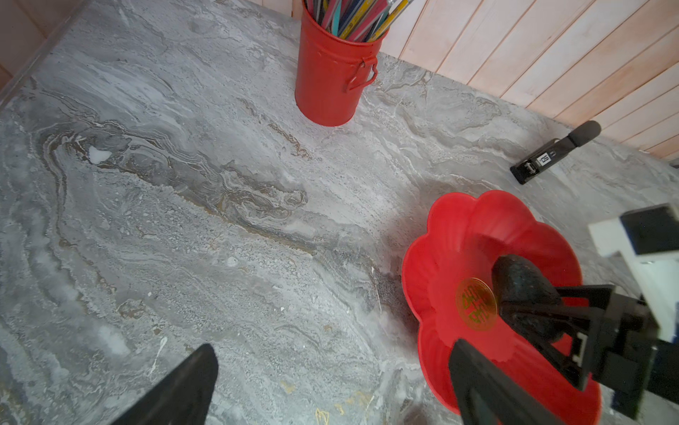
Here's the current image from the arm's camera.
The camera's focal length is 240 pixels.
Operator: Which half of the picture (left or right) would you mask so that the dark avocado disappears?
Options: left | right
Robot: right
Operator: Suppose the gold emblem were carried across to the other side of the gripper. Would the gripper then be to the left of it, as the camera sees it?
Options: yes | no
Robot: no
